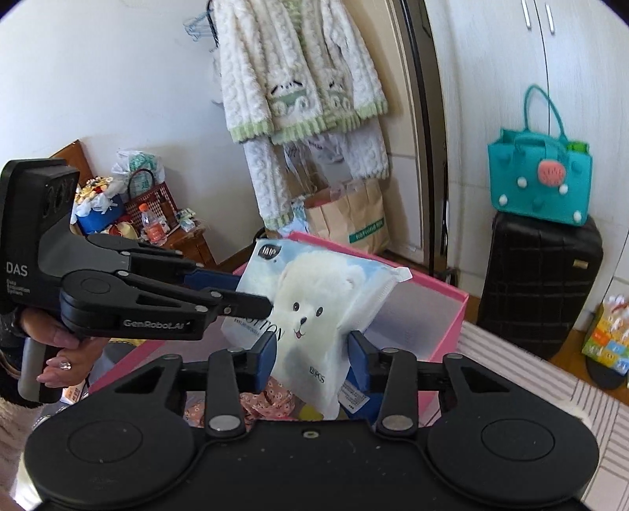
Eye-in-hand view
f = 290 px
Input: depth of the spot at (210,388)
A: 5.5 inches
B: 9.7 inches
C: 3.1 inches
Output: C
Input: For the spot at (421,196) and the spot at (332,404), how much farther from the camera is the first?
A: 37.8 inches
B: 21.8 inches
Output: A
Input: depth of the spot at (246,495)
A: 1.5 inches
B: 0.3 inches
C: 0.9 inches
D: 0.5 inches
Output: A
